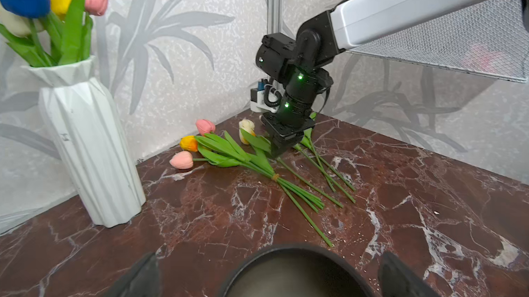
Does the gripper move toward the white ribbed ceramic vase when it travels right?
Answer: no
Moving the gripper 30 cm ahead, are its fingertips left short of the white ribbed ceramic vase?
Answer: no
